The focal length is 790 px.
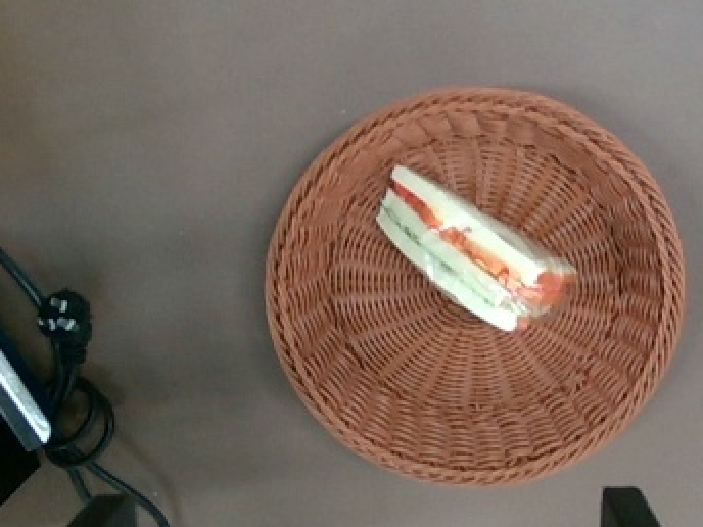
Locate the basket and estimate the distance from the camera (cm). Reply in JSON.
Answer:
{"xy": [325, 346], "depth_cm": 60.6}

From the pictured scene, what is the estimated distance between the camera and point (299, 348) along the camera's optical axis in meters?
0.588

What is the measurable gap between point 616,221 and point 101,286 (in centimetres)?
39.7

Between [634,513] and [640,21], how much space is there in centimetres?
49.0

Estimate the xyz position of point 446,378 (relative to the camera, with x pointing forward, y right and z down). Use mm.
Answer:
(620, 76, 90)

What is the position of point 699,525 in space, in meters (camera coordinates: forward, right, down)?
(0.640, 0.294, 0.223)

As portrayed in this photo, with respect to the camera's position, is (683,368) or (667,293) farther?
(683,368)

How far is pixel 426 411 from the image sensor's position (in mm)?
622

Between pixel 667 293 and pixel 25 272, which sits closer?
pixel 667 293

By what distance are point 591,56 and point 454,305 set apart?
21.2cm

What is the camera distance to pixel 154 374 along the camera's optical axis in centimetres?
66.5

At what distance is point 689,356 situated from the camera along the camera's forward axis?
60.1 cm

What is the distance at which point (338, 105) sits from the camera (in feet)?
1.924

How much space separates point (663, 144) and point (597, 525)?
325mm

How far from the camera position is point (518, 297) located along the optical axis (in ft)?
1.619

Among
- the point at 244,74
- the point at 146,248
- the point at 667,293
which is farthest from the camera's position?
the point at 146,248

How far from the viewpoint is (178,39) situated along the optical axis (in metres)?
0.590

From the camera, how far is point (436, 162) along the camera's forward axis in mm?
574
